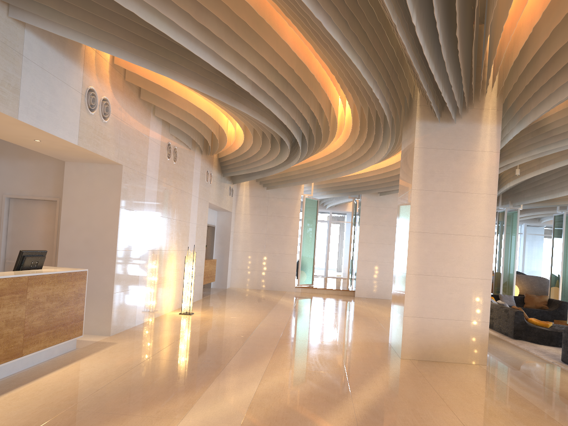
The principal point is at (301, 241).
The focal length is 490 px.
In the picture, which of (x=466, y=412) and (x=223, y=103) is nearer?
(x=466, y=412)

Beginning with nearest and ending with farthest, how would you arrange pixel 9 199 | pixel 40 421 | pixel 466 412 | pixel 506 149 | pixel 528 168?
pixel 40 421
pixel 466 412
pixel 9 199
pixel 506 149
pixel 528 168

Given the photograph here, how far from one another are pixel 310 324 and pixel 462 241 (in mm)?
3911

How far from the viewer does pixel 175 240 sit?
411 inches

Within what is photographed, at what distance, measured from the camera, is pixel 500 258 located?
682 inches

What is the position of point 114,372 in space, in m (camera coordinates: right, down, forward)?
(-2.07, 1.46, 5.47)

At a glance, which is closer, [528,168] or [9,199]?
[9,199]

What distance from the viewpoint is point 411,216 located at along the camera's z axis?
23.8 feet

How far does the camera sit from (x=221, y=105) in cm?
829

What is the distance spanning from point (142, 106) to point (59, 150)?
6.34 ft

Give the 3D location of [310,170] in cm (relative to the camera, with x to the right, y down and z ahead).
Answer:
(28, -202, 1399)

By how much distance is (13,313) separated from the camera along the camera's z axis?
16.4 ft

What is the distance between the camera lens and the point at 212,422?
415 cm

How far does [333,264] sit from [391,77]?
18524mm

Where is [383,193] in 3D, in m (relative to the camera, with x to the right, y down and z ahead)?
(2.78, -1.62, 16.57)

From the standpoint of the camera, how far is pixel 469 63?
6948 millimetres

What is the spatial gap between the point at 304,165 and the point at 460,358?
8242 millimetres

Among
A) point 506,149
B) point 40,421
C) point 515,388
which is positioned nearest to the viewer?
point 40,421

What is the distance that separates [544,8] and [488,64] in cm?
224

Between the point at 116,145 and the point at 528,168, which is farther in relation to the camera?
the point at 528,168

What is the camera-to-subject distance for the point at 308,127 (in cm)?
950

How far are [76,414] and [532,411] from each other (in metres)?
4.39

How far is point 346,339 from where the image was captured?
8562mm
